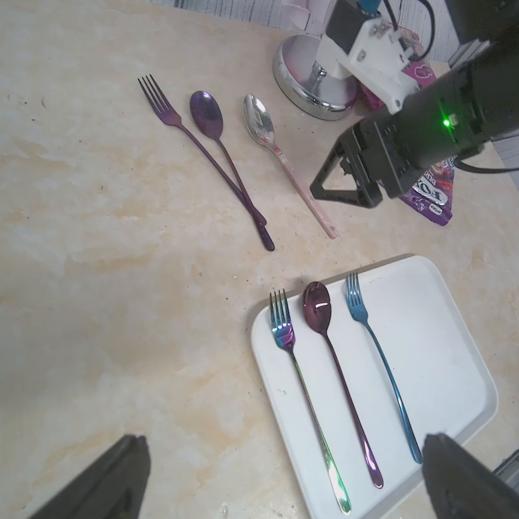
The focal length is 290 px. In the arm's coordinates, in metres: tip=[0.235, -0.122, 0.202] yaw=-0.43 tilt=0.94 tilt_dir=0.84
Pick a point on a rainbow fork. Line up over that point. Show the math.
Rainbow fork: at (284, 334)
Going straight down, the gripper lands at: (193, 418)
Gap right in the picture: about 0.083 m
Gap up in the picture: about 0.072 m
Picture right, in the arm's axes = (cos(yaw), sin(yaw)) = (cos(-0.43), sin(-0.43)) = (0.909, -0.417)
Picture up, in the arm's axes = (-sin(yaw), cos(yaw)) = (0.417, 0.909)
Move = gap right * picture right + gap up * picture up = 0.083 * (0.909, -0.417) + 0.072 * (0.417, 0.909) = (0.105, 0.031) m
New position = tip + move = (0.235, -0.122) + (0.105, 0.031) = (0.340, -0.091) m
Length of the move = sqrt(0.105^2 + 0.031^2) = 0.109 m
Lined up already (within 0.02 m)? 0.109 >= 0.02, so no
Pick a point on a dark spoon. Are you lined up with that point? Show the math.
Dark spoon: at (317, 310)
Going straight down, the gripper lands at: (193, 418)
Gap right in the picture: about 0.118 m
Gap up in the picture: about 0.097 m
Picture right, in the arm's axes = (cos(yaw), sin(yaw)) = (cos(-0.43), sin(-0.43)) = (0.909, -0.417)
Picture up, in the arm's axes = (-sin(yaw), cos(yaw)) = (0.417, 0.909)
Move = gap right * picture right + gap up * picture up = 0.118 * (0.909, -0.417) + 0.097 * (0.417, 0.909) = (0.148, 0.039) m
New position = tip + move = (0.235, -0.122) + (0.148, 0.039) = (0.383, -0.083) m
Length of the move = sqrt(0.148^2 + 0.039^2) = 0.153 m
Lined up (within 0.02 m)? 0.153 >= 0.02, so no
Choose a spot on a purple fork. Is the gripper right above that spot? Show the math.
Purple fork: at (169, 118)
Going straight down, the gripper lands at: (193, 418)
Gap right in the picture: about -0.058 m
Gap up in the picture: about 0.295 m
Picture right, in the arm's axes = (cos(yaw), sin(yaw)) = (cos(-0.43), sin(-0.43)) = (0.909, -0.417)
Picture up, in the arm's axes = (-sin(yaw), cos(yaw)) = (0.417, 0.909)
Move = gap right * picture right + gap up * picture up = -0.058 * (0.909, -0.417) + 0.295 * (0.417, 0.909) = (0.070, 0.292) m
New position = tip + move = (0.235, -0.122) + (0.070, 0.292) = (0.305, 0.170) m
Length of the move = sqrt(0.070^2 + 0.292^2) = 0.300 m
Lined up (within 0.02 m)? 0.300 >= 0.02, so no
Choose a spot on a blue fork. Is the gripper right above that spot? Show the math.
Blue fork: at (358, 310)
Going straight down, the gripper lands at: (193, 418)
Gap right in the picture: about 0.180 m
Gap up in the picture: about 0.106 m
Picture right, in the arm's axes = (cos(yaw), sin(yaw)) = (cos(-0.43), sin(-0.43)) = (0.909, -0.417)
Picture up, in the arm's axes = (-sin(yaw), cos(yaw)) = (0.417, 0.909)
Move = gap right * picture right + gap up * picture up = 0.180 * (0.909, -0.417) + 0.106 * (0.417, 0.909) = (0.208, 0.021) m
New position = tip + move = (0.235, -0.122) + (0.208, 0.021) = (0.443, -0.101) m
Length of the move = sqrt(0.208^2 + 0.021^2) = 0.209 m
Lined up (within 0.02 m)? 0.209 >= 0.02, so no
